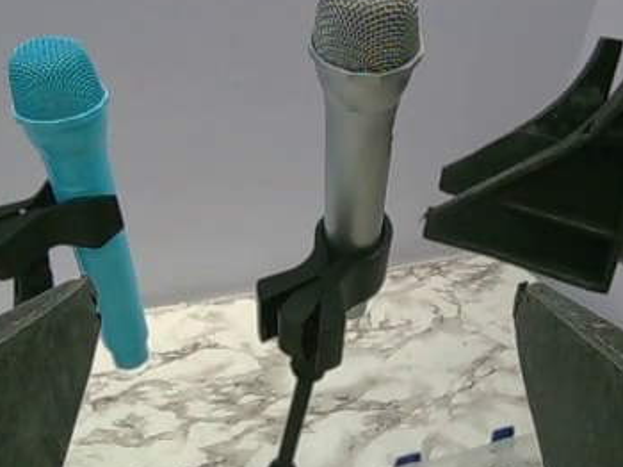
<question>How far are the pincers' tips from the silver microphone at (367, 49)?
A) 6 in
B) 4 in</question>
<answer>A</answer>
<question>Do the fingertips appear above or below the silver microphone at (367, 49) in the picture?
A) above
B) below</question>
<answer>B</answer>
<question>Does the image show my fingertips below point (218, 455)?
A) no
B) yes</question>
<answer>A</answer>
